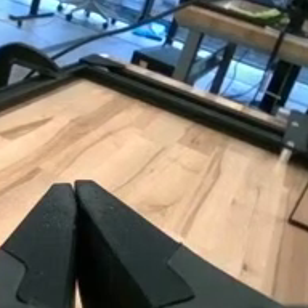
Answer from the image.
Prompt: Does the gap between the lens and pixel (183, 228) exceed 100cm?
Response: Nope

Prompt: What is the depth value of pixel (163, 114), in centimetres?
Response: 78.3

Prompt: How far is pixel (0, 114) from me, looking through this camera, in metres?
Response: 0.593

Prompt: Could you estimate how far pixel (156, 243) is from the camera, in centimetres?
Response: 7.8

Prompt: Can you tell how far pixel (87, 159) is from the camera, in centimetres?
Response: 56.6

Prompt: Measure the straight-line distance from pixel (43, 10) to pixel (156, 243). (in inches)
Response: 203.4

